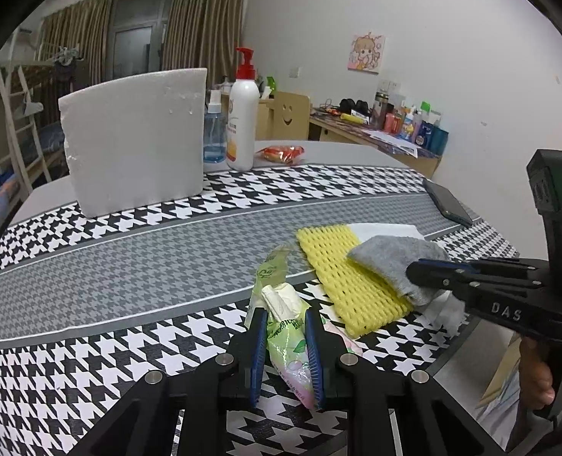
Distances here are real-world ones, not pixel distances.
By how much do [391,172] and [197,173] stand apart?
424mm

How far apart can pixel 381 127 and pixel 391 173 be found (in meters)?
0.842

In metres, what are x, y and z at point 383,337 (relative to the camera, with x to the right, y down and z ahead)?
(0.078, 0.081, 0.150)

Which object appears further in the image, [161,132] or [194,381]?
[161,132]

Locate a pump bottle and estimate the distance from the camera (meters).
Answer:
[242, 121], 0.314 meters

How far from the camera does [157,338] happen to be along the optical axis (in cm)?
13.0

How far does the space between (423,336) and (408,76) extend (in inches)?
57.04

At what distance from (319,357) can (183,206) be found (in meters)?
0.238

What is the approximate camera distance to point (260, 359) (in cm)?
7.9

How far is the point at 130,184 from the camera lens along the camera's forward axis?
231 millimetres

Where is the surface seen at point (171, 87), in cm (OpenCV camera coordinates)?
(-11.1, -14.8, 19.2)

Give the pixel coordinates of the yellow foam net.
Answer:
(344,277)

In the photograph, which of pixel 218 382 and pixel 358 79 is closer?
pixel 218 382

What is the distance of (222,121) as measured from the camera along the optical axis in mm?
349

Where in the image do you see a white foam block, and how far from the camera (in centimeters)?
(134, 140), 20.6 centimeters

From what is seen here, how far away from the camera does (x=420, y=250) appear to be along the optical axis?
196 mm

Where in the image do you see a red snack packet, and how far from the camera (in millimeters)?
(281, 152), 401 millimeters

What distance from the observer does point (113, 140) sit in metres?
0.192

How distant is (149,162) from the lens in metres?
0.229

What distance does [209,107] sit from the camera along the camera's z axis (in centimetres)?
33.7

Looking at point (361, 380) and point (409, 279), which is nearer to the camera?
point (361, 380)

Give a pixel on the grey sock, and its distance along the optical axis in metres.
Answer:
(391, 255), 0.185 metres

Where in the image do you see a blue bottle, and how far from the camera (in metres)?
(213, 137), 0.362 metres
